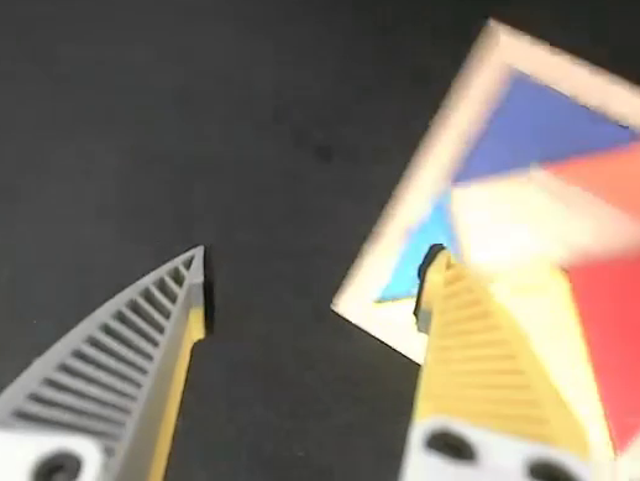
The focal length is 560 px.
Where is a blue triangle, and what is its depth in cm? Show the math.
Pixel: (538, 125)
Edges: (529, 76), (548, 161)
Span in pixels = √((548 − 529)² + (161 − 76)²) = 87 px
Physical span ≈ 3.1 cm
Distance from the camera = focal length × physical span / span in pixels = 560 × 3.1 / 87 = 20.0 cm
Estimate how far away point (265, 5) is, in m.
0.222
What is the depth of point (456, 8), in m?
0.203
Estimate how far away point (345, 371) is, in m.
0.229
